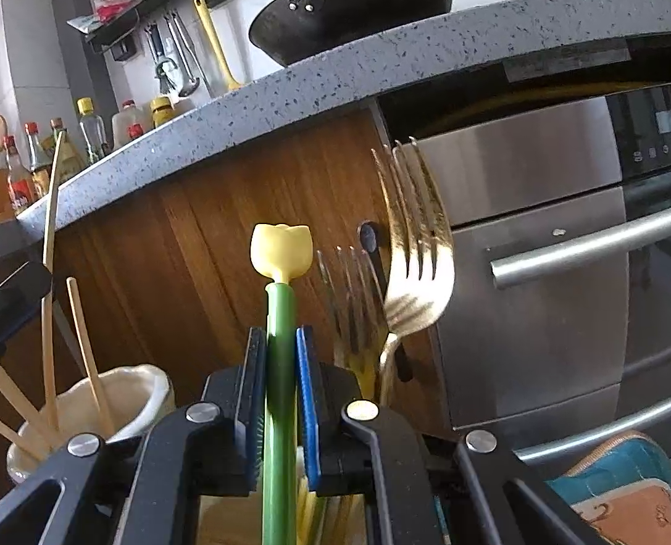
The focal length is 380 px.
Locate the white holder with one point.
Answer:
[141, 392]

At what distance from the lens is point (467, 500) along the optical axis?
0.215 ft

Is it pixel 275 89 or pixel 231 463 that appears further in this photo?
pixel 275 89

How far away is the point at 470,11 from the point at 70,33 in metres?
1.128

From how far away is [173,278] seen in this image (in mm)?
370

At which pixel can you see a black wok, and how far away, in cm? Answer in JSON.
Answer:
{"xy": [363, 4], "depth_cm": 40.9}

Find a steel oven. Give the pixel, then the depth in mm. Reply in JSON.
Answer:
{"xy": [591, 244], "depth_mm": 243}

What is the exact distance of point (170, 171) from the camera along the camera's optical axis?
0.981ft

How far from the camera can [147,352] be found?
0.419 metres

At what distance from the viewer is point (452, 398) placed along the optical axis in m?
0.360

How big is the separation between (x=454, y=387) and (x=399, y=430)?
0.309 meters

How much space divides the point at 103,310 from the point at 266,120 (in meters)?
0.324

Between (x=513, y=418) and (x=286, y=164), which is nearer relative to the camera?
(x=286, y=164)

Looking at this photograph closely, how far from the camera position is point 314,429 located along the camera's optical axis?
7.9 cm

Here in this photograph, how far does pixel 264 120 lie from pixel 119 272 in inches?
9.97

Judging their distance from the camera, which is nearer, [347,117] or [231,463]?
[231,463]

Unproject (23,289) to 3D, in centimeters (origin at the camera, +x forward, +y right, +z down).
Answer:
(13.0, -14.0, 1.0)

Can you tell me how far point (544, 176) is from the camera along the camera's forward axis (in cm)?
27.2

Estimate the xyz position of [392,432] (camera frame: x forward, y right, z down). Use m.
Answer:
(0.076, 0.013, 0.034)

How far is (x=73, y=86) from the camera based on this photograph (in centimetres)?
79.7

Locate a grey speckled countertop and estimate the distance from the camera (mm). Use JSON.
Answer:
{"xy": [344, 78], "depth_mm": 249}
